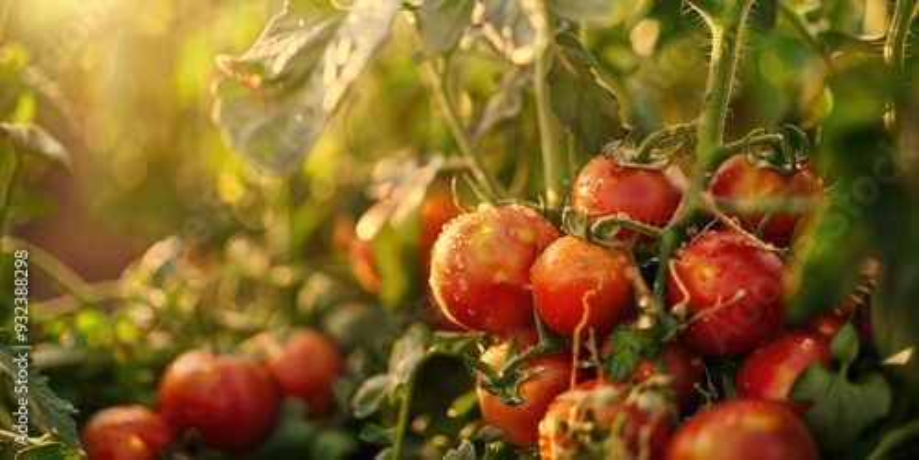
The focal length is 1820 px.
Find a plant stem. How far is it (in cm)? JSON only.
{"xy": [548, 140], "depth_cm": 98.8}
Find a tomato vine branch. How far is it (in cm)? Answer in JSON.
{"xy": [460, 131], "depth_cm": 106.2}
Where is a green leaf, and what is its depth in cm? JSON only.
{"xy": [581, 96], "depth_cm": 94.9}
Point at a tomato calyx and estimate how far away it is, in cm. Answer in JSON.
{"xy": [511, 367], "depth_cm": 86.0}
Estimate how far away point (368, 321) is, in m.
1.26
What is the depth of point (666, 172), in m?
0.88
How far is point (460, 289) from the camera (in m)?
0.89
